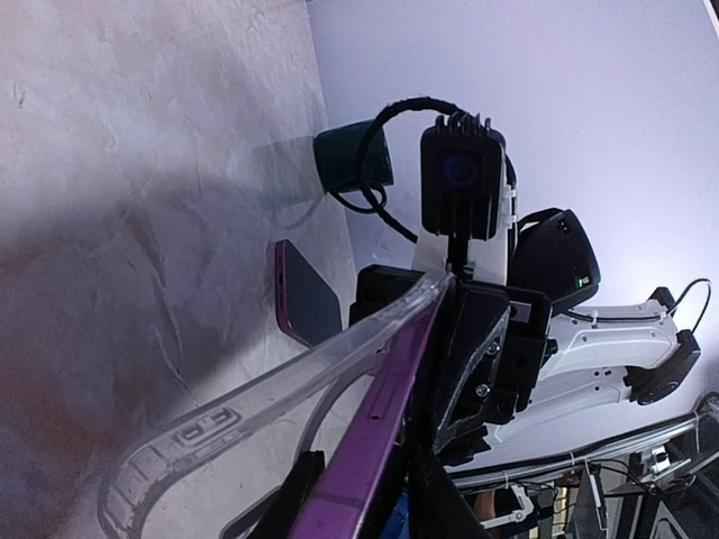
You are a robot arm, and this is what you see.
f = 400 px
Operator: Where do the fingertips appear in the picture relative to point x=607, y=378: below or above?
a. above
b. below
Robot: b
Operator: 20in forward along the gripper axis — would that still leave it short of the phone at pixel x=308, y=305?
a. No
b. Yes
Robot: a
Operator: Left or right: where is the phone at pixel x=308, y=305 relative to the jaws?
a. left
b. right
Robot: a
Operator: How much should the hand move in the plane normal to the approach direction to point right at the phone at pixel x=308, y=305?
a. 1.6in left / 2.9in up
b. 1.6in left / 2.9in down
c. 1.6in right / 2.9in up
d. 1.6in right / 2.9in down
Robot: b
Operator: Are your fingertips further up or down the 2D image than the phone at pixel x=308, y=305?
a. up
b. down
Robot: b
